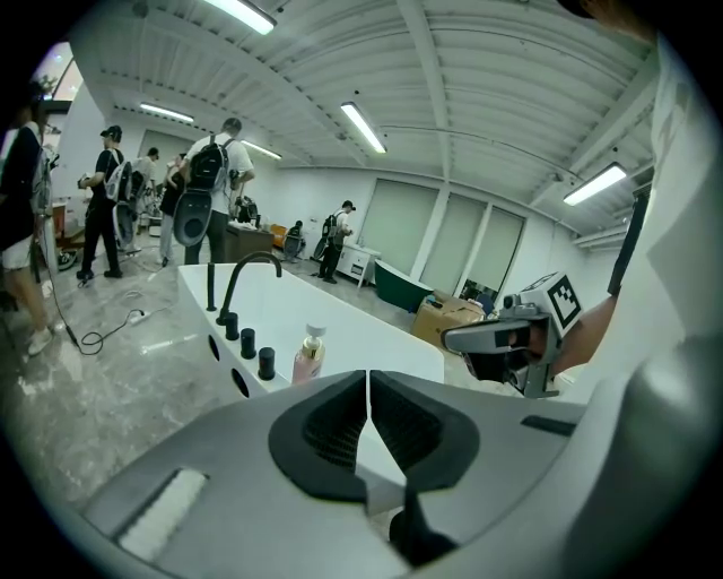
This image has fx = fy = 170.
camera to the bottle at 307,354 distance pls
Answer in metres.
Somewhere near 0.306 metres.
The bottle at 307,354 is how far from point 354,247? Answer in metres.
Around 3.378 metres.
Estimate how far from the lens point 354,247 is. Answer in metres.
Its depth is about 3.535 metres.
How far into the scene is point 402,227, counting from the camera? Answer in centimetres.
Depth: 367.4 centimetres.
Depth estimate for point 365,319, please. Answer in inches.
Roughly 40.1 inches from the viewpoint.
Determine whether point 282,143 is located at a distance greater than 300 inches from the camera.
Nope.
